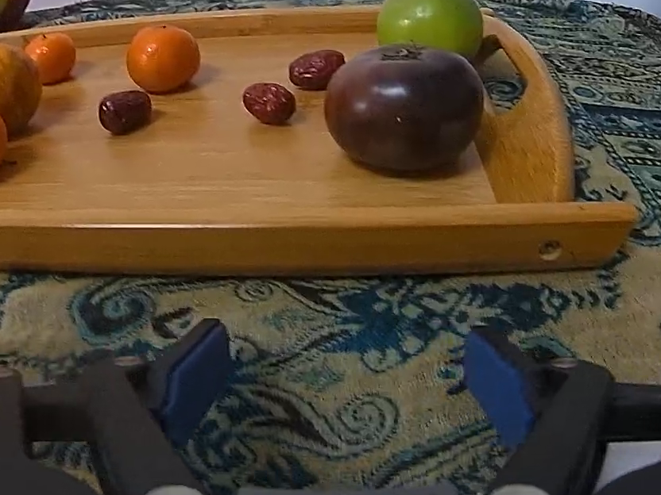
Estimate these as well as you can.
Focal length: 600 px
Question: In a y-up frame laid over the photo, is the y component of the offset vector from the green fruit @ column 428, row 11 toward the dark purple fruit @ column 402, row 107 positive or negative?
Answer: Negative

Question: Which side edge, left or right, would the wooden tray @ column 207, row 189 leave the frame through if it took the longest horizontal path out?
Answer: Right

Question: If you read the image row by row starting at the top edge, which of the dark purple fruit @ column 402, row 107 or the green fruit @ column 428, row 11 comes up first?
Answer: The green fruit

